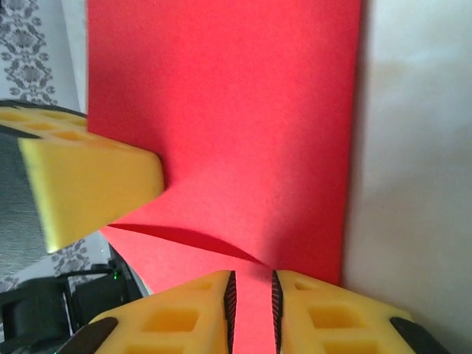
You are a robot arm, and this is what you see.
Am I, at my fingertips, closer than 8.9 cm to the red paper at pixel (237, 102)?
yes
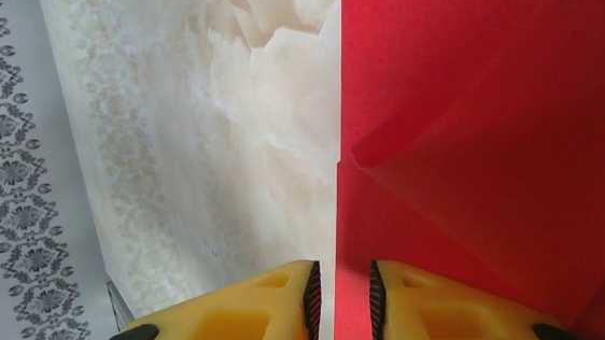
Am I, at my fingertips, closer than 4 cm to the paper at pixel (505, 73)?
no
